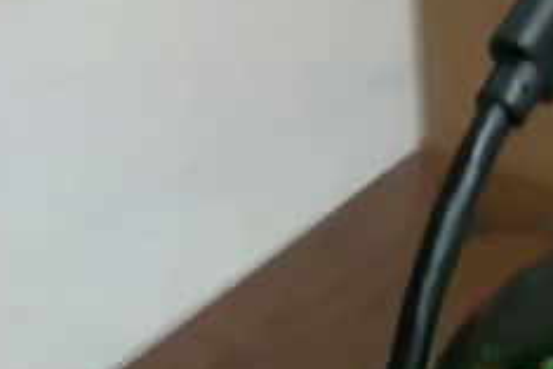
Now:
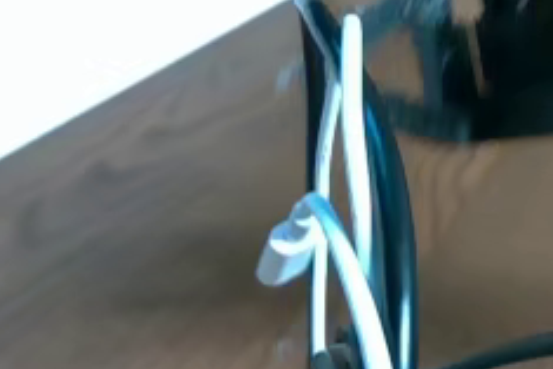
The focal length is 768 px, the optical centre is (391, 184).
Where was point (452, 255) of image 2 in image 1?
out of view
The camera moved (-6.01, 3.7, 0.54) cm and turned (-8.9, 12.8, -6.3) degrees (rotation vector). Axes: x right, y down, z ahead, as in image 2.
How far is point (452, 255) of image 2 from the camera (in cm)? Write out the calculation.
Same point in image 1: out of view, so can't triangulate
Estimated depth: about 65.2 cm
